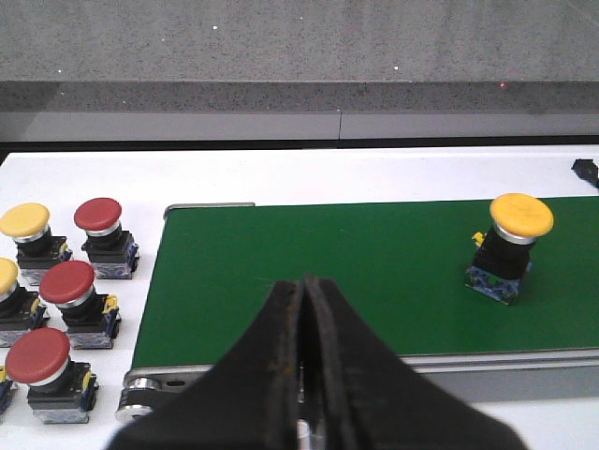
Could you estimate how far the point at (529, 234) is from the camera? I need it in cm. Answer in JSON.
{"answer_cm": 29.8}
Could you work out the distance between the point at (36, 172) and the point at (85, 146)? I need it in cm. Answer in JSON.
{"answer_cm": 6.6}
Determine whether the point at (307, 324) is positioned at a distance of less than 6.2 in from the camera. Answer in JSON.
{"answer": true}
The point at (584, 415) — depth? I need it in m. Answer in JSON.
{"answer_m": 0.341}
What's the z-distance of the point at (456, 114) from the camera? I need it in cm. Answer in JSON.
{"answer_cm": 56.9}
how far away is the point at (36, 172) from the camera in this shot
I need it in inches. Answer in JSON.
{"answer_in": 21.5}
